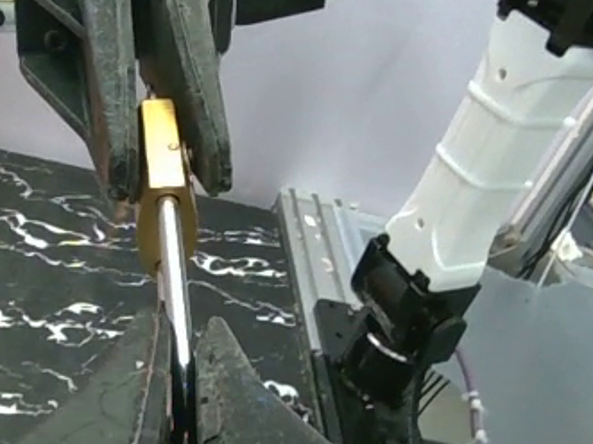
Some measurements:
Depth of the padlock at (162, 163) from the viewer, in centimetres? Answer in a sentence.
From the lens, the padlock at (162, 163) is about 15.1 cm away.

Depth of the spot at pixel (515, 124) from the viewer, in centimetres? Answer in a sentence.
From the lens, the spot at pixel (515, 124) is about 50.1 cm away.

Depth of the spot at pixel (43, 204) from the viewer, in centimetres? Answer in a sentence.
From the lens, the spot at pixel (43, 204) is about 72.1 cm away.

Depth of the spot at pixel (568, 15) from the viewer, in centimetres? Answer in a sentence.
From the lens, the spot at pixel (568, 15) is about 45.2 cm away.

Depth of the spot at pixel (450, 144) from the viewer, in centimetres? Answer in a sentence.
From the lens, the spot at pixel (450, 144) is about 53.4 cm away.

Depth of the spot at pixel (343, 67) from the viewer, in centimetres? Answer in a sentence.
From the lens, the spot at pixel (343, 67) is about 82.2 cm away.

